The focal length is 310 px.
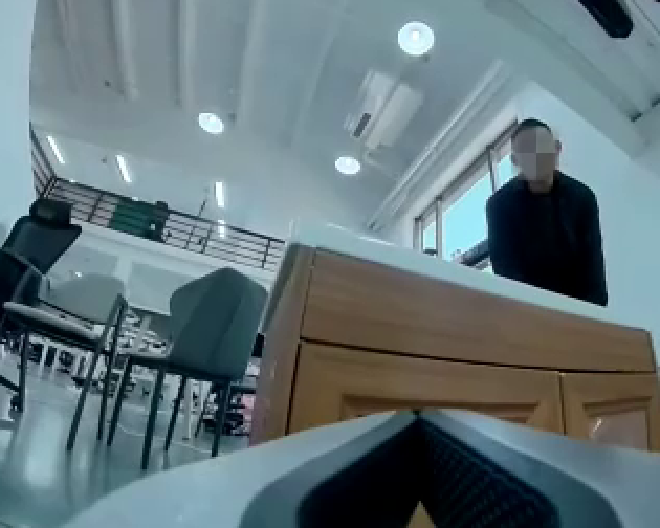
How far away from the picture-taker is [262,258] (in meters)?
6.90

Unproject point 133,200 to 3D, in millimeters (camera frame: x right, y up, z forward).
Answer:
(-4231, 1311, 6476)

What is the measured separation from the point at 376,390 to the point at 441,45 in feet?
17.97

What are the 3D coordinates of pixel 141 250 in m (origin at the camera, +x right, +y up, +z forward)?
(-3.765, 0.254, 6.148)

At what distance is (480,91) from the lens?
4026 millimetres

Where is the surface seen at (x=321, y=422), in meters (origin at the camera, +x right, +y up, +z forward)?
(-0.009, -0.108, 0.208)

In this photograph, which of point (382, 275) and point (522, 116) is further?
point (522, 116)

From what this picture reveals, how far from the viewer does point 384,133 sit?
5.73 meters

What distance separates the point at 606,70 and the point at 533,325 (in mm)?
2715

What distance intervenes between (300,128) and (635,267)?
6.77 metres

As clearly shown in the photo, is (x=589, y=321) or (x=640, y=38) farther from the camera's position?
(x=640, y=38)

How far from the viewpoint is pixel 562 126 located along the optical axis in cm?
279.2

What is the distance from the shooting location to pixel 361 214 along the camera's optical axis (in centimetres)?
809.8

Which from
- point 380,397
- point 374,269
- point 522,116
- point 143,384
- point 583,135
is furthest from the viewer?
point 143,384

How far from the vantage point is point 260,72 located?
5.81 m

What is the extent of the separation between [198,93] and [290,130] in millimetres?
2250

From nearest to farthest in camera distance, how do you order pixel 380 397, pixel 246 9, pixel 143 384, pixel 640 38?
1. pixel 380 397
2. pixel 640 38
3. pixel 246 9
4. pixel 143 384

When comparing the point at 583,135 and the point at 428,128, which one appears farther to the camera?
the point at 428,128

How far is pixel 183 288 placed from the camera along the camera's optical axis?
123.2cm

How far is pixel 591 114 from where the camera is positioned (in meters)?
1.74

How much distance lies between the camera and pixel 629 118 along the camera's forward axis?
1.82 m

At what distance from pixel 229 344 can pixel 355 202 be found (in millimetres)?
7005

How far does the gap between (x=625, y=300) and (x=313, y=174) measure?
23.439ft
